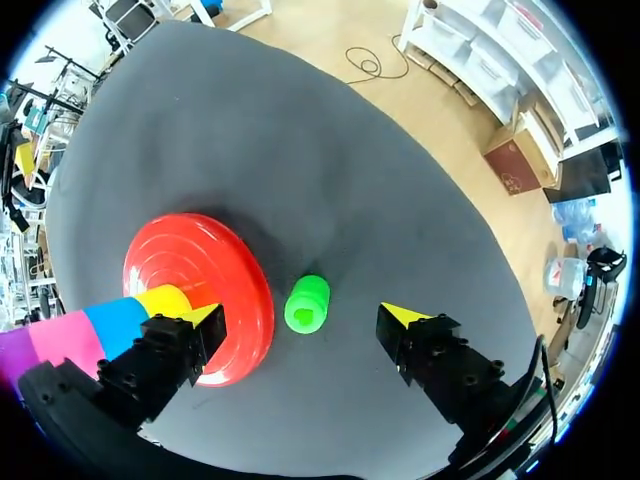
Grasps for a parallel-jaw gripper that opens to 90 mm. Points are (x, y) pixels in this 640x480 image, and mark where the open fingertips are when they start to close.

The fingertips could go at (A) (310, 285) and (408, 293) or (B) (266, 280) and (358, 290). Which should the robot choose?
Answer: B

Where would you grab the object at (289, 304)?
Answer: [[278, 287], [342, 306]]

